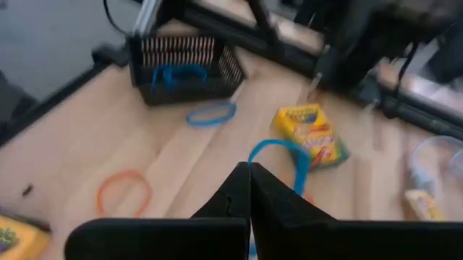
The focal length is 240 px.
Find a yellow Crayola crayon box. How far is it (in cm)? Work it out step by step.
Pixel: (301, 122)
Opposite edges: (290, 107), (336, 164)
Size in pixels = sqrt((336 - 290)**2 + (164 - 107)**2) = 73 px
Actual size ~ 10.3 cm
Distance from the camera = focal length * actual size / size in pixels = 240 * 10.3 / 73 = 33.9 cm
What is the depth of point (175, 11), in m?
0.459
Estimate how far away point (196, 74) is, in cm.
39.2
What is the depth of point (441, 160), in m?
0.389
